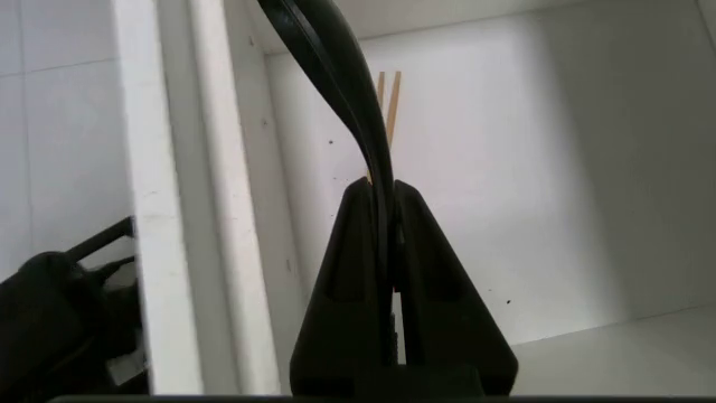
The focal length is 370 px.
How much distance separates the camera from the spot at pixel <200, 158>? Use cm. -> ~16.5 centimetres
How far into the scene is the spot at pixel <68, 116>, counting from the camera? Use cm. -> ~66.6 centimetres
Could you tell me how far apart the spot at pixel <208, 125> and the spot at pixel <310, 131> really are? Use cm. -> ~14.3 centimetres
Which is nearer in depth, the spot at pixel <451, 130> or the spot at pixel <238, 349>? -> The spot at pixel <238, 349>
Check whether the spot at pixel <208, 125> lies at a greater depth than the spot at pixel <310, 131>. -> No
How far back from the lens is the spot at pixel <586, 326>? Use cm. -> ~28.4 centimetres
